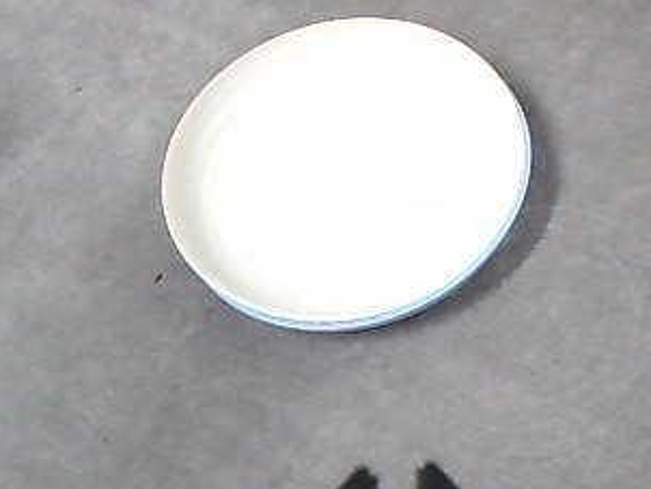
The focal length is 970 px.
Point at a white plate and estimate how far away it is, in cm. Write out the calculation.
Location: (343, 182)
Edge pixels: (222, 297), (468, 50)
Size in the image = sqrt((468 - 222)^2 + (297 - 50)^2) = 349 px
Actual size ≈ 19.7 cm
Distance = focal length * actual size / size in the image = 970 * 19.7 / 349 = 54.8 cm
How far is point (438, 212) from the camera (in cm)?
51.9
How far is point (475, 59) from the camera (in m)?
0.55
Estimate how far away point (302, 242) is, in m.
0.53
